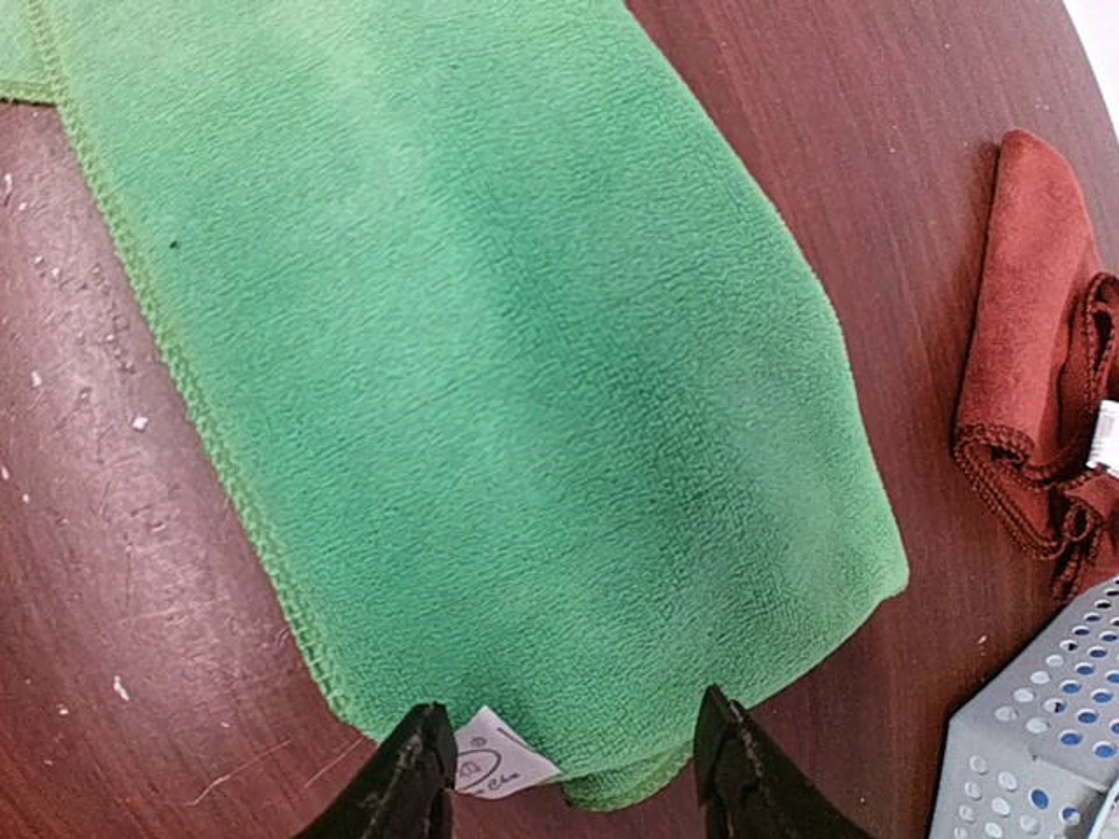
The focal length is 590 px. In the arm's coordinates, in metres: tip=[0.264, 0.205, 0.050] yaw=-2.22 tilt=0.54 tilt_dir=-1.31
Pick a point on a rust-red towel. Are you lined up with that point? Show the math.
Rust-red towel: at (1039, 376)
Going straight down, the gripper lands at: (541, 685)
Offset right in the image ≈ 0.177 m
Offset up in the image ≈ 0.066 m
Image right, in the arm's axes = (cos(yaw), sin(yaw)) = (cos(-2.22), sin(-2.22)) = (-0.605, -0.797)
Image up, in the arm's axes = (-sin(yaw), cos(yaw)) = (0.797, -0.605)
Move = offset right · image right + offset up · image up = 0.177 · (-0.605, -0.797) + 0.066 · (0.797, -0.605) = (-0.054, -0.181) m
New position = tip + move = (0.264, 0.205) + (-0.054, -0.181) = (0.210, 0.024) m
Distance to move = √((-0.054)² + (-0.181)²) = 0.189 m
Lined up (within 0.02 m)? 0.189 ≥ 0.02, so no
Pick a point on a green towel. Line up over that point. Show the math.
Green towel: at (499, 339)
Going straight down, the gripper lands at: (541, 685)
Offset right in the image ≈ -0.007 m
Offset up in the image ≈ 0.069 m
Image right, in the arm's axes = (cos(yaw), sin(yaw)) = (cos(-2.22), sin(-2.22)) = (-0.605, -0.797)
Image up, in the arm's axes = (-sin(yaw), cos(yaw)) = (0.797, -0.605)
Move = offset right · image right + offset up · image up = -0.007 · (-0.605, -0.797) + 0.069 · (0.797, -0.605) = (0.059, -0.036) m
New position = tip + move = (0.264, 0.205) + (0.059, -0.036) = (0.323, 0.169) m
Distance to move = √(0.059² + (-0.036)²) = 0.069 m
Lined up to begin with (within 0.02 m)? 0.069 ≥ 0.02, so no
